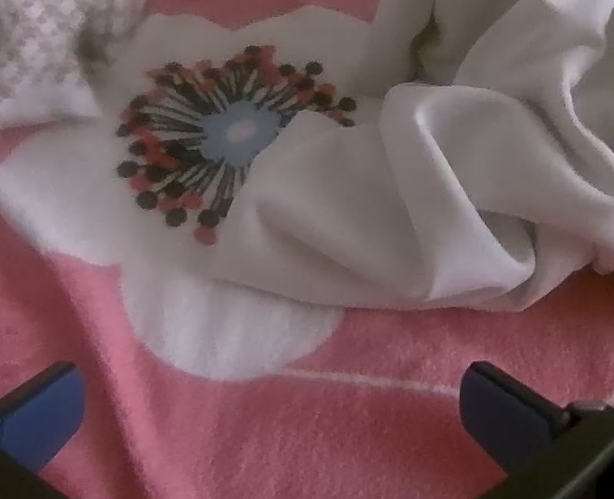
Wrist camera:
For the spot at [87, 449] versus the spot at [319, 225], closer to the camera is the spot at [87, 449].
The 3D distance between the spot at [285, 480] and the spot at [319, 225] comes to 10.8 centimetres.
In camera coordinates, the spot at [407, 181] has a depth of 22.9 centimetres.
